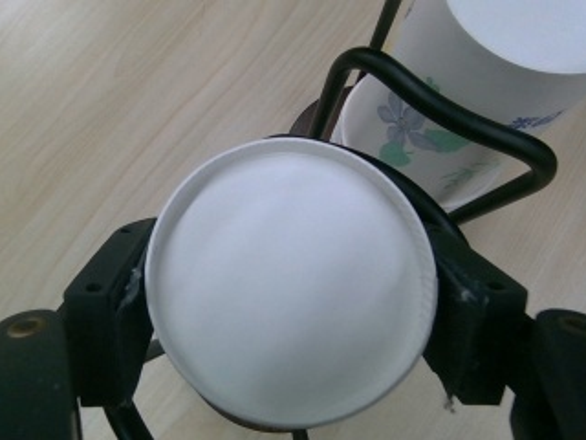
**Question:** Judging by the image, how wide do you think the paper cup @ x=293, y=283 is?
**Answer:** Approx. 0.054 m

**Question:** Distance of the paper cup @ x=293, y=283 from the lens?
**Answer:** Approx. 0.073 m

